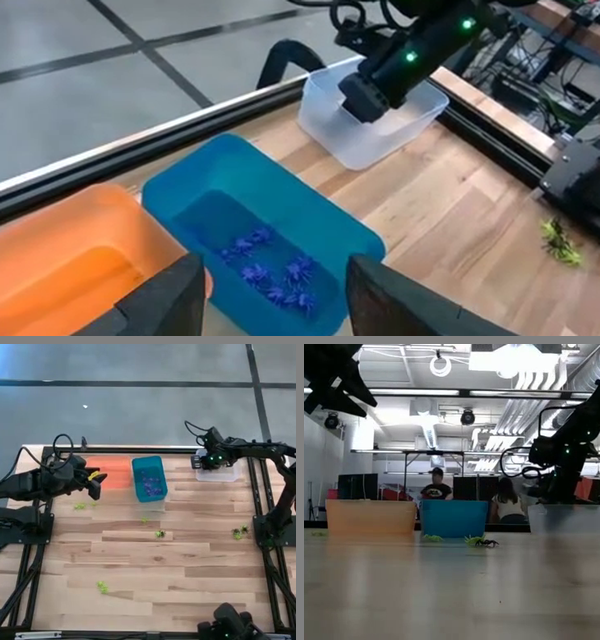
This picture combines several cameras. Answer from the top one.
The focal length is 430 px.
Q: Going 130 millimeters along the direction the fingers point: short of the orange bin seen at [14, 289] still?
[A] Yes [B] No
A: A
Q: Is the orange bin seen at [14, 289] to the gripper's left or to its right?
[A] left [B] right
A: A
